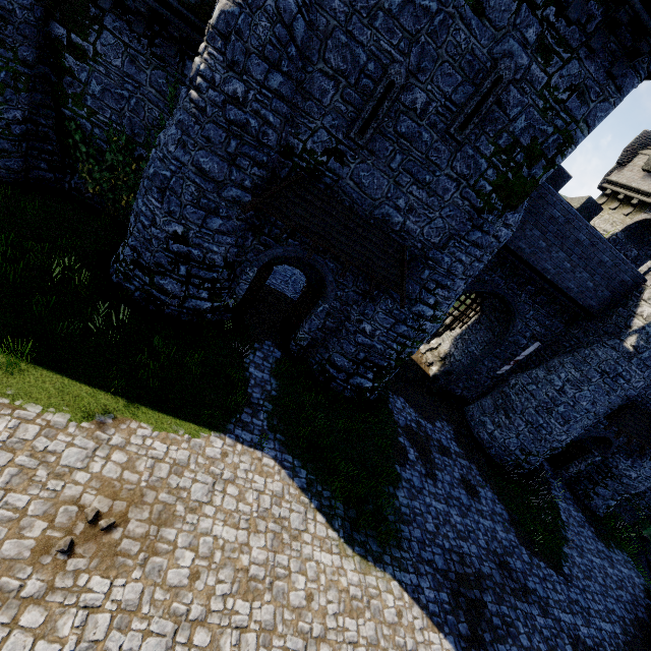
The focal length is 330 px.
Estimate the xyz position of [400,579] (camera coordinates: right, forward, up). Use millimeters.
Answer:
(2146, 9344, -7285)

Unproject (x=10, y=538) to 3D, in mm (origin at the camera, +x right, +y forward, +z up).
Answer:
(-5406, 5590, -3660)

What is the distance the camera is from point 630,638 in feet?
49.5

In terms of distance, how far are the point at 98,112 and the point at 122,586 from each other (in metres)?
14.3

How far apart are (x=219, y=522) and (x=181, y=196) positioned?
868 cm

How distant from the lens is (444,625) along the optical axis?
9047mm

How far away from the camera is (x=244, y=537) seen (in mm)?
7695

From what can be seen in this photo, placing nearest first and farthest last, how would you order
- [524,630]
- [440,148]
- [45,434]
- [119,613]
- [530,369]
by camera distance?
1. [119,613]
2. [45,434]
3. [440,148]
4. [524,630]
5. [530,369]

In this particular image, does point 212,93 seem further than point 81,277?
No

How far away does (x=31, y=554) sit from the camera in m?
5.59

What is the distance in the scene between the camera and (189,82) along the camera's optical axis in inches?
344

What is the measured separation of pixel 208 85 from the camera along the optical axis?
8.32 metres

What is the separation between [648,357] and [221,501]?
18.4m

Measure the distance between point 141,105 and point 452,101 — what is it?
34.3ft

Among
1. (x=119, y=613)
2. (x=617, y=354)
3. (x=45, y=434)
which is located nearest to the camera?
(x=119, y=613)

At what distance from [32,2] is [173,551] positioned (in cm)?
1574

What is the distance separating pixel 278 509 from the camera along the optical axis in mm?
8742

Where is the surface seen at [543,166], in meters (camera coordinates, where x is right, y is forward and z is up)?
(6.74, 10.05, 4.92)

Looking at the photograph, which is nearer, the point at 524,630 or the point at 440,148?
the point at 440,148

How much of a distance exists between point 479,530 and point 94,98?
21688mm

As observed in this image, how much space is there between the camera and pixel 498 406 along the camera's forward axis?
18656 millimetres

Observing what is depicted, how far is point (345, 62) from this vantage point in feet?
27.9

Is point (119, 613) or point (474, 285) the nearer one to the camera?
point (119, 613)
